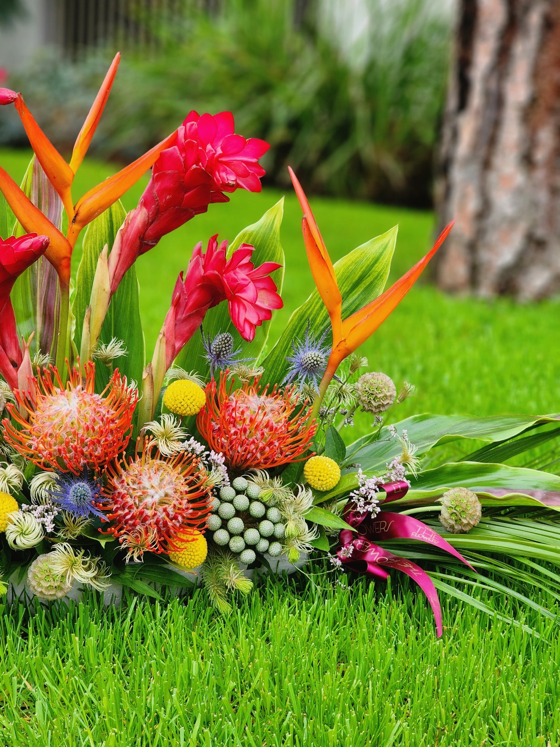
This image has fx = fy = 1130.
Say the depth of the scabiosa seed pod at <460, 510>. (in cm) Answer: 103.0 cm
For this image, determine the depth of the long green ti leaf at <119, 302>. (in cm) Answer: 108.1 cm
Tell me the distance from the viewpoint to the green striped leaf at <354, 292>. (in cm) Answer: 110.7 cm
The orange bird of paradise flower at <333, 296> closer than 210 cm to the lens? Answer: yes
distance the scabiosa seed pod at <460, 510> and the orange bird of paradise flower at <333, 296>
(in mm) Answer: 229 mm
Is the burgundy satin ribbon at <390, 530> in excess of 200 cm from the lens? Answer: no
